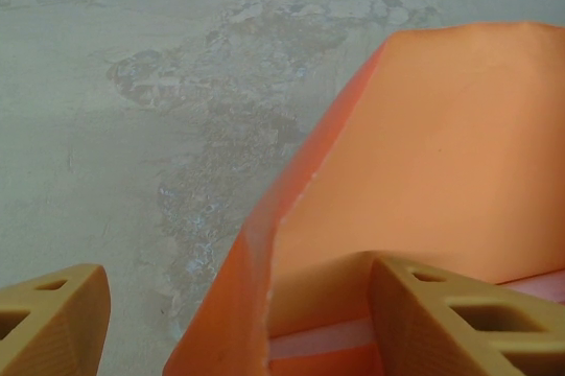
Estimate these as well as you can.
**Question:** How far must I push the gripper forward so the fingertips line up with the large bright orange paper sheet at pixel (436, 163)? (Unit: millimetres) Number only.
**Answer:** 7

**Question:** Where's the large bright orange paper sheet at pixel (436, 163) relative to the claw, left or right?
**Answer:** right

